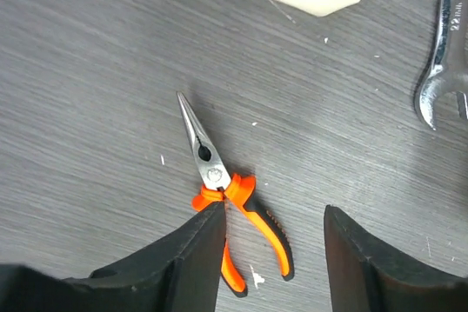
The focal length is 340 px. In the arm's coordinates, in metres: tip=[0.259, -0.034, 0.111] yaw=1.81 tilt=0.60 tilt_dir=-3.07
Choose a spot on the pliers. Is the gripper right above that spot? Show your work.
Pliers: at (219, 187)
Spot straight below the gripper: (259, 156)
Error right in the picture ~ -0.029 m
Error up in the picture ~ -0.018 m
Picture right, in the arm's axes = (cos(yaw), sin(yaw)) = (cos(1.81), sin(1.81)) = (-0.237, 0.972)
Picture up, in the arm's axes = (-sin(yaw), cos(yaw)) = (-0.972, -0.237)
Move = error right * picture right + error up * picture up = -0.029 * (-0.237, 0.972) + (-0.018) * (-0.972, -0.237) = (0.024, -0.024) m
New position = tip + move = (0.259, -0.034) + (0.024, -0.024) = (0.283, -0.058) m
Distance to move = sqrt(0.024**2 + (-0.024)**2) = 0.034 m
Lined up (within 0.02 m)? 0.034 >= 0.02, so no
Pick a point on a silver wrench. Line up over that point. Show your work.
Silver wrench: at (449, 74)
Spot straight below the gripper: (259, 156)
Error right in the picture ~ 0.131 m
Error up in the picture ~ 0.059 m
Picture right, in the arm's axes = (cos(yaw), sin(yaw)) = (cos(1.81), sin(1.81)) = (-0.237, 0.972)
Picture up, in the arm's axes = (-sin(yaw), cos(yaw)) = (-0.972, -0.237)
Move = error right * picture right + error up * picture up = 0.131 * (-0.237, 0.972) + 0.059 * (-0.972, -0.237) = (-0.088, 0.113) m
New position = tip + move = (0.259, -0.034) + (-0.088, 0.113) = (0.171, 0.079) m
Distance to move = sqrt((-0.088)**2 + 0.113**2) = 0.143 m
Lined up to begin with (within 0.02 m)? 0.143 >= 0.02, so no
